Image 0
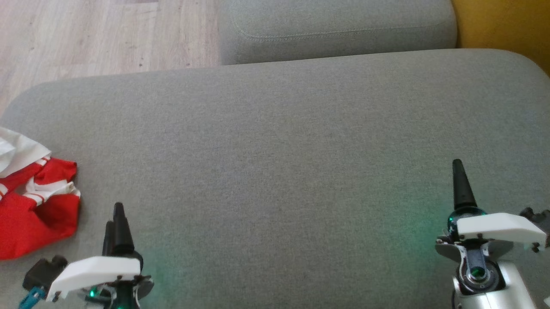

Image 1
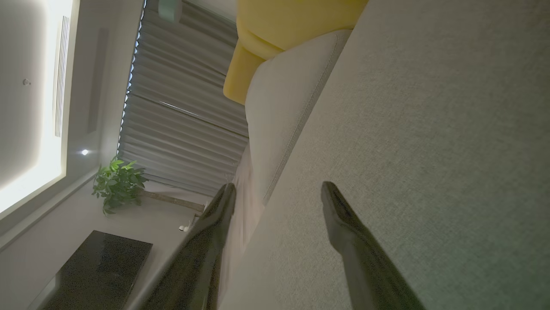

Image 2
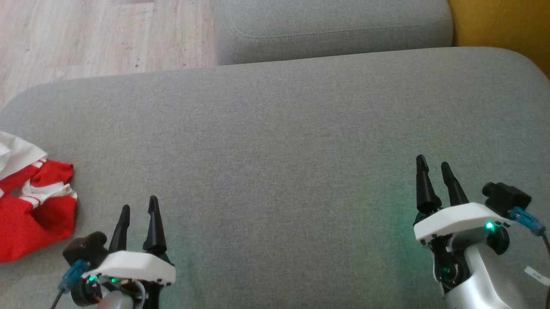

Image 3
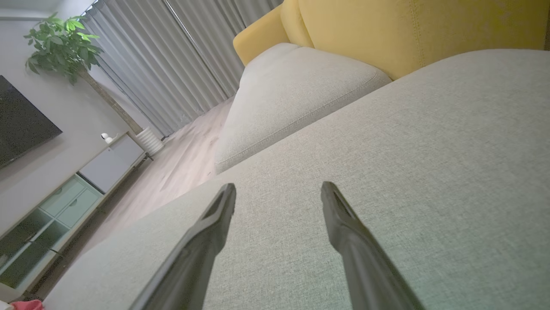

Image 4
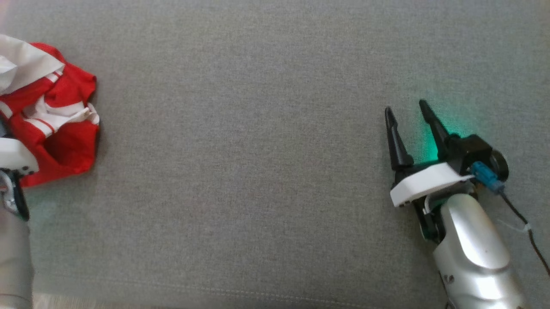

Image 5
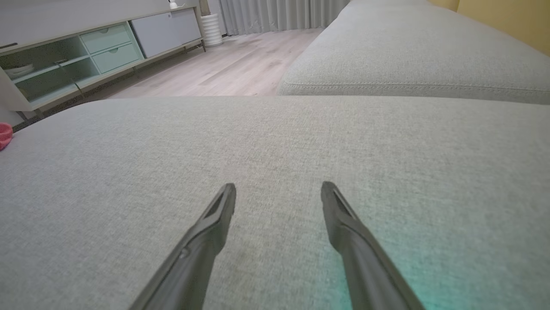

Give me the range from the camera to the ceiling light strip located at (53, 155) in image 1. 8.7 feet
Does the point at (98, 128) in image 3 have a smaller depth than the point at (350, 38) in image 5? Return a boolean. False
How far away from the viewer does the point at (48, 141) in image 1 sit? 8.5 feet
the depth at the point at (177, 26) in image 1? 9.9 feet
